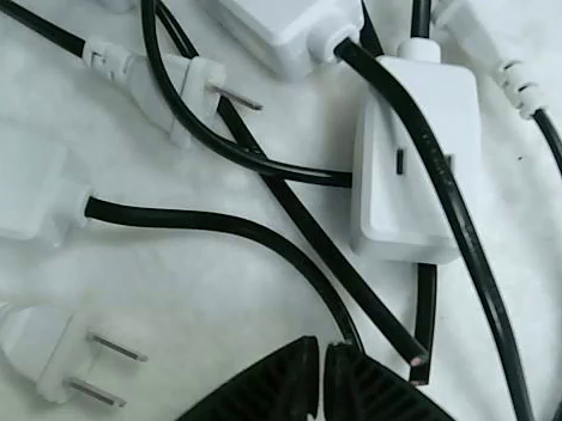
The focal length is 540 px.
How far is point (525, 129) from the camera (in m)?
0.156
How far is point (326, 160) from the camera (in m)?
0.155
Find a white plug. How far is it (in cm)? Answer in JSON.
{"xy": [48, 343], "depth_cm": 14.5}
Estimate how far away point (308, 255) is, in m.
0.150
